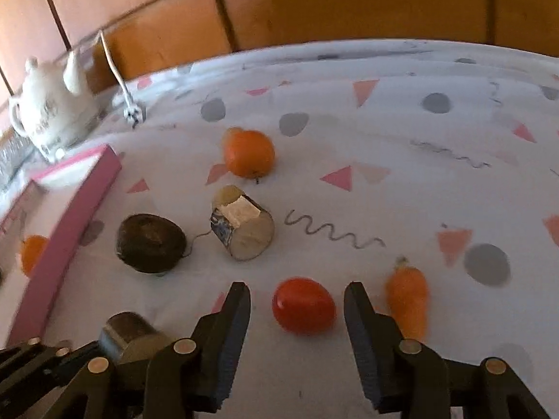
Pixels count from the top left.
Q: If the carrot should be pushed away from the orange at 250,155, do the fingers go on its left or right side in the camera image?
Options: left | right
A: left
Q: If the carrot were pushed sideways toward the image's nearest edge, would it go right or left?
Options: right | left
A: right
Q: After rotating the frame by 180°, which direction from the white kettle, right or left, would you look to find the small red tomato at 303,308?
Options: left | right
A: left
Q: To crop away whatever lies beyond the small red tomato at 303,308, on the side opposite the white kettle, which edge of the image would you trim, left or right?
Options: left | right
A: right
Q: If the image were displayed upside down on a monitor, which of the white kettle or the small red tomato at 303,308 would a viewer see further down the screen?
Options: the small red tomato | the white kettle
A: the white kettle
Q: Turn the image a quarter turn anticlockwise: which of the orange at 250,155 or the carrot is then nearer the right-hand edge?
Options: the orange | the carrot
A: the carrot
